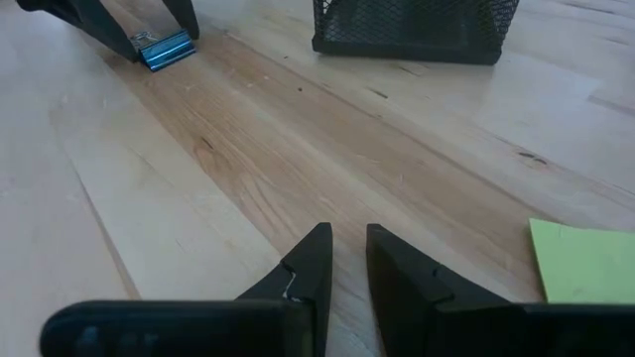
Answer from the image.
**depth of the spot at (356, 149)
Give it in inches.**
Approximately 5.7 in.

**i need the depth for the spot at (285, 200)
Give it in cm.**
Approximately 12.9 cm.

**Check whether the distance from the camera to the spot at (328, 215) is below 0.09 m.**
No.

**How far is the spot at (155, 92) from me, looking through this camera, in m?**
Approximately 0.188 m.

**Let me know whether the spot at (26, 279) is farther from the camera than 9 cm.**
Yes.

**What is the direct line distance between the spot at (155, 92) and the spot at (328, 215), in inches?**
Approximately 5.3 in.

